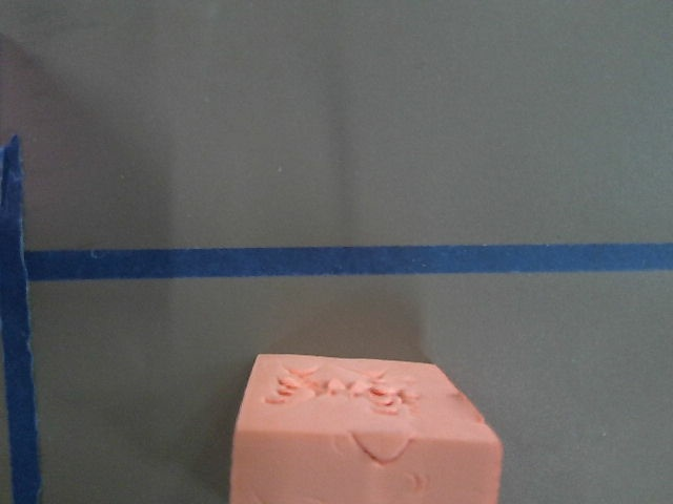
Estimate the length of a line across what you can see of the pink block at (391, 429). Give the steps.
Real size ≈ 6.1 cm
Edge pixels: (236, 429), (490, 429)
Size in the image = 490 - 236 = 254 px
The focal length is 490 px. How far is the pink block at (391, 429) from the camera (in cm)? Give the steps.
Depth = focal length × real size / size in the image = 490 × 6.1 / 254 = 11.8 cm
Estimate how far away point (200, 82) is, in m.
0.158
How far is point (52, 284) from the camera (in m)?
0.159
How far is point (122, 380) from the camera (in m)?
0.163
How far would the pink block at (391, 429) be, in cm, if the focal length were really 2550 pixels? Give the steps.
Depth = focal length × real size / size in the image = 2550 × 6.1 / 254 = 61.2 cm
